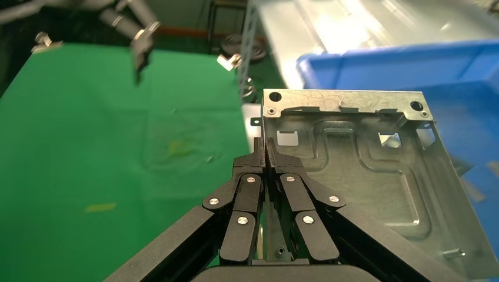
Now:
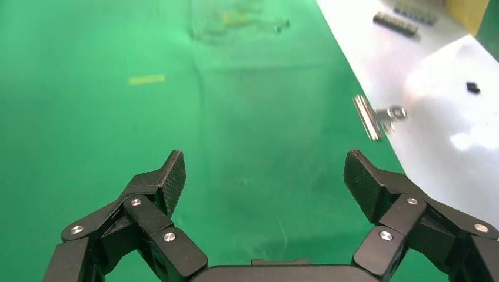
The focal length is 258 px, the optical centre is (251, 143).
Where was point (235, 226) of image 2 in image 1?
out of view
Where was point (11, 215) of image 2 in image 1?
out of view
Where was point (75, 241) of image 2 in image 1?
on the gripper
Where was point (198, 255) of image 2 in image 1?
on the gripper
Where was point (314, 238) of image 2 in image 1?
out of view
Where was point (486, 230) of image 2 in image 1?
on the gripper
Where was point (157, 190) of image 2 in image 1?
on the gripper
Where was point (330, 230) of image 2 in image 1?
out of view
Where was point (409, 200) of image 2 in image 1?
on the gripper
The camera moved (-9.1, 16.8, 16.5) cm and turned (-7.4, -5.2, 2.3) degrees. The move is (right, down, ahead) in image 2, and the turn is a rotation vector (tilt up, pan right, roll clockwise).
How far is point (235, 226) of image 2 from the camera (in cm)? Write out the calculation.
Match in image 1: out of view, so can't triangulate
Depth ≈ 27.9 cm
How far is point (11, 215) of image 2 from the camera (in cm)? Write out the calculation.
Match in image 1: out of view, so can't triangulate
Depth ≈ 26.6 cm
